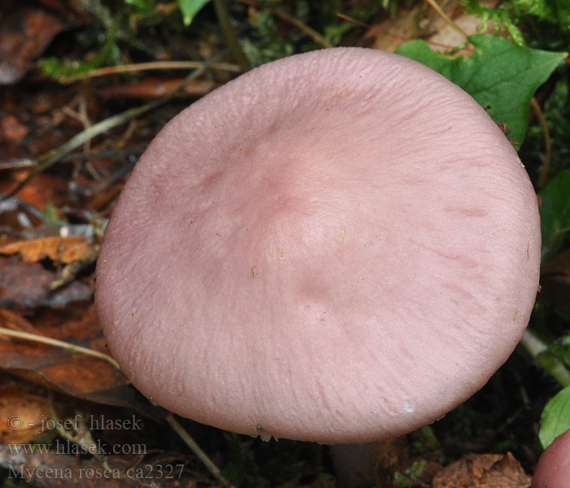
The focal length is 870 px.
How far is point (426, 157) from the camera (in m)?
0.093
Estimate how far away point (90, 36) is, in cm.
15.6
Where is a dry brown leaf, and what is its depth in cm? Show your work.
Position in the image: (483, 472)
Opposite edges: (435, 476), (529, 476)
Size in pixels = 529 - 435 = 94 px
Physical size: about 1.1 cm
Depth = focal length * physical size / size in pixels = 870 * 1.1 / 94 = 10.2 cm
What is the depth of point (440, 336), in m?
0.085
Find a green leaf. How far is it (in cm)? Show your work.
Position in the image: (493, 76)
Opposite edges: (401, 46), (536, 89)
Size in pixels = sqrt((536 - 401)^2 + (89 - 46)^2) = 142 px
Physical size: about 1.8 cm
Depth = focal length * physical size / size in pixels = 870 * 1.8 / 142 = 11.0 cm
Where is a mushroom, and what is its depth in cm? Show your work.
Position in the image: (321, 253)
Opposite edges: (103, 318), (532, 191)
Size in pixels = sqrt((532 - 103)^2 + (318 - 191)^2) = 447 px
Physical size: about 4.7 cm
Depth = focal length * physical size / size in pixels = 870 * 4.7 / 447 = 9.1 cm
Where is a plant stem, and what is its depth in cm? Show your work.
Position in the image: (196, 450)
Opposite edges: (167, 415), (229, 487)
Size in pixels = sqrt((229 - 167)^2 + (487 - 415)^2) = 95 px
Physical size: about 1.2 cm
Depth = focal length * physical size / size in pixels = 870 * 1.2 / 95 = 11.0 cm
